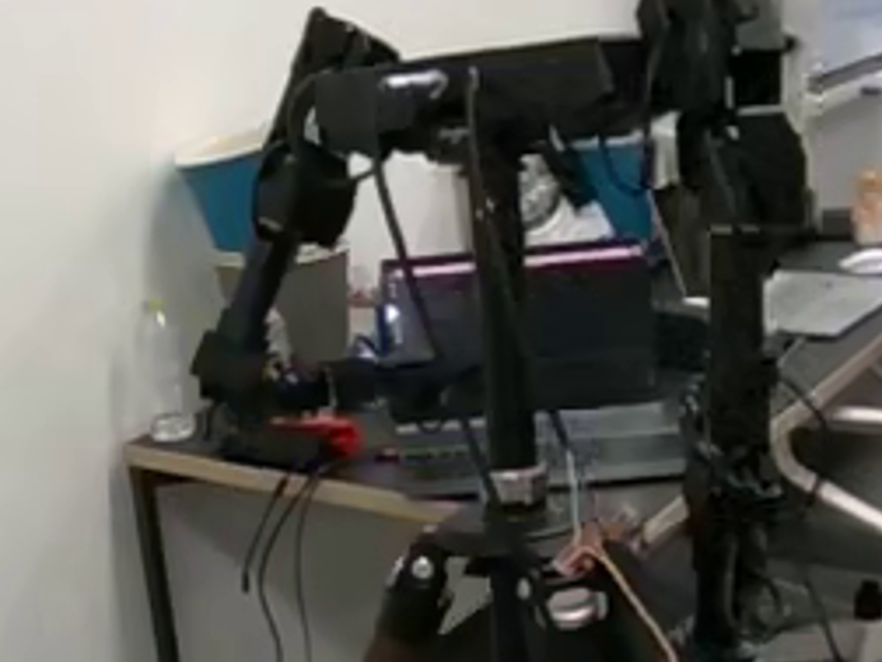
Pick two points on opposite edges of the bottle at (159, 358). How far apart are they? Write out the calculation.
Physical span ≈ 19.8 cm
Endpoints: (150, 303), (173, 438)
Span in the image = √((173 − 150)² + (438 − 303)²) = 137 px
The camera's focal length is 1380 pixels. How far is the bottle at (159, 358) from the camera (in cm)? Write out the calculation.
Distance = focal length × physical span ÷ span in the image = 1380 × 19.8 ÷ 137 = 199.4 cm
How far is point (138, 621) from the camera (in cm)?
208.9
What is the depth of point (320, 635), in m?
2.426
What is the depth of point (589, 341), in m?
1.859
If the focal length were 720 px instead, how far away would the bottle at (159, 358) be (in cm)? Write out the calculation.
Distance = focal length × physical span ÷ span in the image = 720 × 19.8 ÷ 137 = 104.1 cm
